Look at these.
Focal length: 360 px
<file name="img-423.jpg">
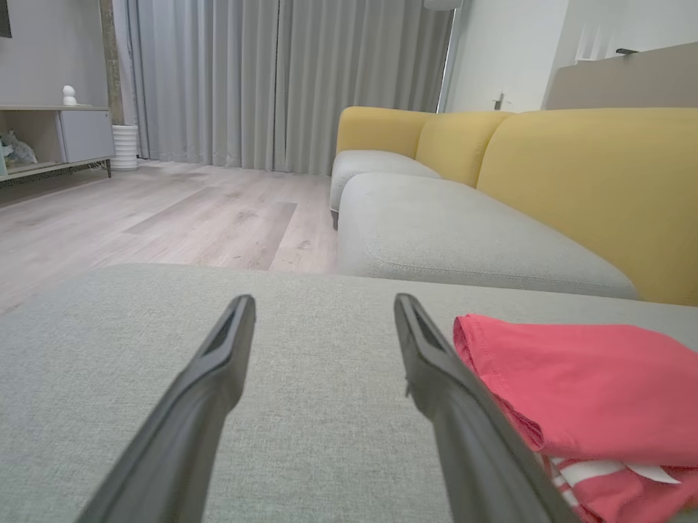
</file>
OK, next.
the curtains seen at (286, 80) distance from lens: 3.35 meters
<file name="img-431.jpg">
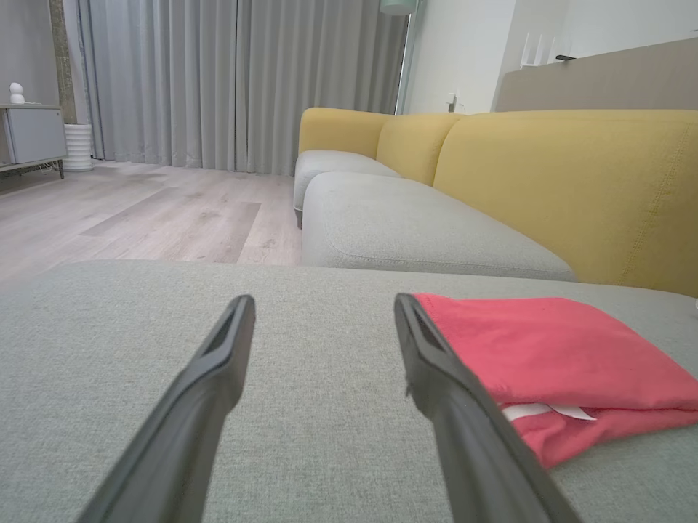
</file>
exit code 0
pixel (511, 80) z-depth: 1.72 meters
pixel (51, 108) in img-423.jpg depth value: 1.90 meters
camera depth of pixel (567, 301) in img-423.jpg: 0.47 meters
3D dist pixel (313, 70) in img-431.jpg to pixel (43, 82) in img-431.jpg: 2.21 meters
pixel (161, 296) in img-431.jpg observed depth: 0.36 meters
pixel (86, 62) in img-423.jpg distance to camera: 2.57 meters
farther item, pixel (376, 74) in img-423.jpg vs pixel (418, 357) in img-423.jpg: pixel (376, 74) in img-423.jpg
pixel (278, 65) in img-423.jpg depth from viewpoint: 3.30 meters
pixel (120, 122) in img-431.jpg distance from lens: 3.24 meters
